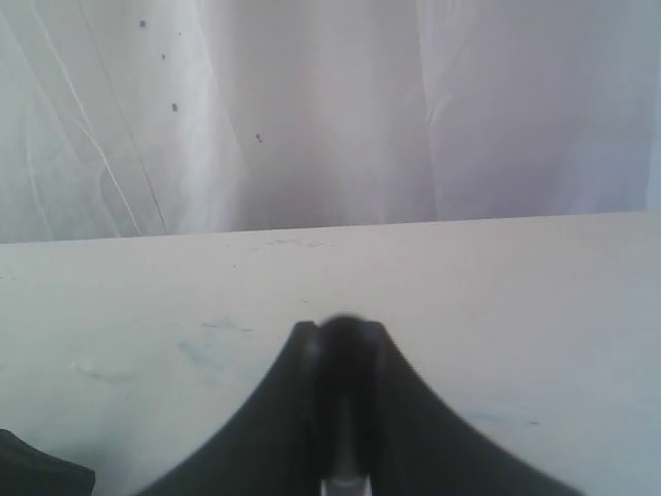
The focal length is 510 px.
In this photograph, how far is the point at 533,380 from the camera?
400 mm

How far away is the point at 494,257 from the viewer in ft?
1.742

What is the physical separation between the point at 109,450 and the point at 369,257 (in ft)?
1.004

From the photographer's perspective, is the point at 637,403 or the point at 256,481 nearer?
the point at 256,481

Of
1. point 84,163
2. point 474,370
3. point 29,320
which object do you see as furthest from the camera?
point 84,163

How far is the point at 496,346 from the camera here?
43.3 cm

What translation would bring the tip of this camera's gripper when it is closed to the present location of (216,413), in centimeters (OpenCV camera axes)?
(-9.5, 12.2, 30.4)

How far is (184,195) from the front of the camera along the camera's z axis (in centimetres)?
75.6

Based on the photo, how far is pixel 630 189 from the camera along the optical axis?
2.064 ft

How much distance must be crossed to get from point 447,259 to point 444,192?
15.6 centimetres

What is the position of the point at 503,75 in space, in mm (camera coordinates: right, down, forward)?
(197, -169, 579)

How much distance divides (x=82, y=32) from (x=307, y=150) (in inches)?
12.53

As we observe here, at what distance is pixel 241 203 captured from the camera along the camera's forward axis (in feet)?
2.435

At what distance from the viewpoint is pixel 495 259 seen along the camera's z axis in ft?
1.736

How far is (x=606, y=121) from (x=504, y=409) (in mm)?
379

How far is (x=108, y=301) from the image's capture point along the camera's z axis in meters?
0.585

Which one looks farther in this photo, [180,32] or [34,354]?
[180,32]

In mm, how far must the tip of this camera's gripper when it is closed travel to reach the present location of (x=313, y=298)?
409

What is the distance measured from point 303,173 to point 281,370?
0.609m

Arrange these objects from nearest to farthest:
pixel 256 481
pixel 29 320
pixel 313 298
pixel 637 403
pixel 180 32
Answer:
pixel 256 481
pixel 637 403
pixel 313 298
pixel 29 320
pixel 180 32

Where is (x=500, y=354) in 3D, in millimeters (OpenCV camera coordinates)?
(142, 107, 425)

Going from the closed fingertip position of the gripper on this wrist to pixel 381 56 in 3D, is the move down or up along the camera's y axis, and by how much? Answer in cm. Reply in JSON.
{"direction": "up", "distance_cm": 23.0}

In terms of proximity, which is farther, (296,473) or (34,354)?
(34,354)

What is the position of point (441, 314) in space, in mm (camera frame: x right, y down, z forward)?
(105, 83, 476)

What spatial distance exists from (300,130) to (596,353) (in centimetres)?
42.1

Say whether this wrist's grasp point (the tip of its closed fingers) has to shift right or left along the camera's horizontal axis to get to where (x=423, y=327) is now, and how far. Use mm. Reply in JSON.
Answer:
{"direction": "right", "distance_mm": 85}

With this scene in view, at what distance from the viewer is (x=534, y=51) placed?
560mm
